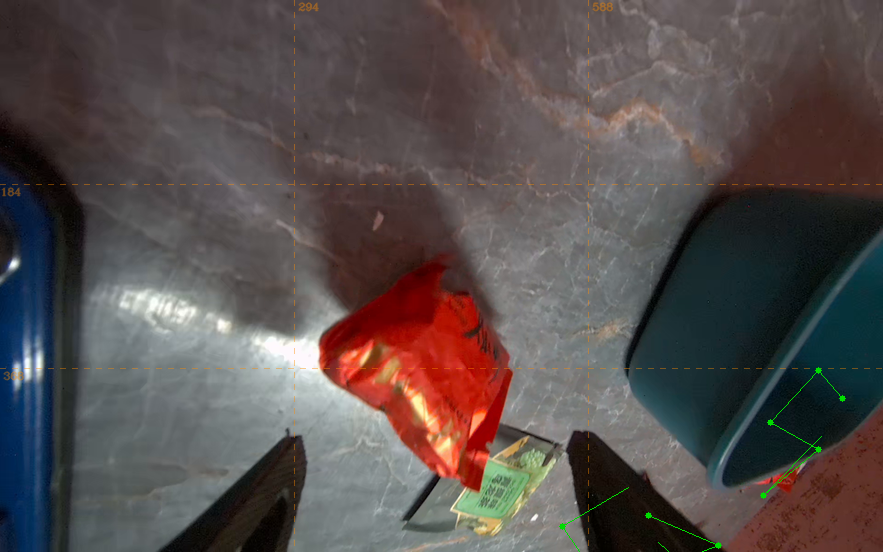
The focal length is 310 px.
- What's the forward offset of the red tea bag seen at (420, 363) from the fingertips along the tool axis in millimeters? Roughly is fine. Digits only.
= 9
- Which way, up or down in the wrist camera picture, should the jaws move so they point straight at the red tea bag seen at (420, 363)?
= up
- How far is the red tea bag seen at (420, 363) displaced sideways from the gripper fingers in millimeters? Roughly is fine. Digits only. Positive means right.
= -5
